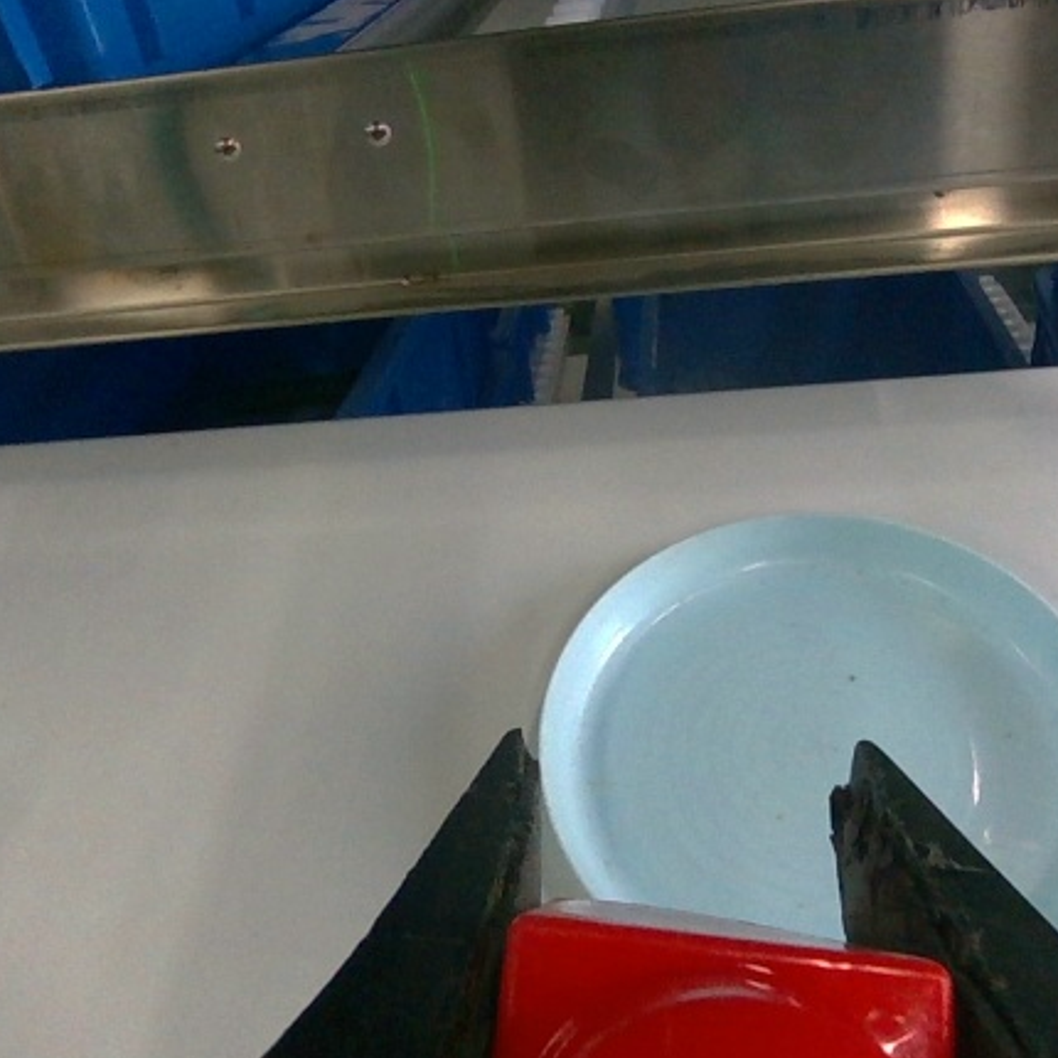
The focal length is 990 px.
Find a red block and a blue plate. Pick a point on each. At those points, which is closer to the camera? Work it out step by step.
Red block: at (722, 1019), depth ≈ 6.4 cm
Blue plate: at (840, 722), depth ≈ 33.5 cm
Compare the depths: 6.4 < 33.5
Answer: red block
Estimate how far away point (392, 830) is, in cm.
33.2
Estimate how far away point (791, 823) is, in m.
0.312
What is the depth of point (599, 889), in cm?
29.3
